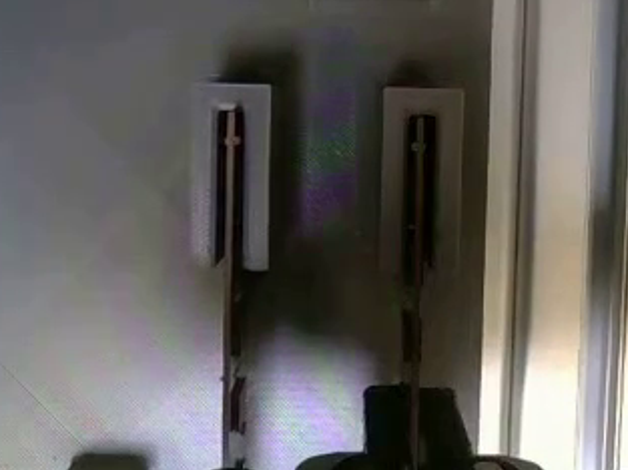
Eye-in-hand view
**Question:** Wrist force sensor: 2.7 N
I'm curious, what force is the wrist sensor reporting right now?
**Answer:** The wrist force sensor reads 2.7 N.

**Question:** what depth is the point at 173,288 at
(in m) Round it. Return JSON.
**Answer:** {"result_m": 0.17}

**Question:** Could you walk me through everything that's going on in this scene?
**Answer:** Two pale upright rectangles with dark slots sit side by side against a greyish surface, each with a thin strip running down from it towards the bottom of the view. Dark shapes, probably parts of the gripper, poke in along the bottom edge. Bright vertical bands, like a frame or edging, run down the right side.

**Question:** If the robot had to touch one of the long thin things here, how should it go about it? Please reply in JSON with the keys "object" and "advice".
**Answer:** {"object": "thin vertical strip on the left", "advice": "Approach slowly, close the gripper gently on its two sides, and avoid bending or twisting it."}

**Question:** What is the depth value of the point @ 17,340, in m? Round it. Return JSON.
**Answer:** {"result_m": 0.18}

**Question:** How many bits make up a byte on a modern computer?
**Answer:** A byte is made up of eight bits.

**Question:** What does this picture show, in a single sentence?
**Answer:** It shows a dim close view of two pale slotted rectangles with thin strips hanging down from them, beside a bright vertical edge.

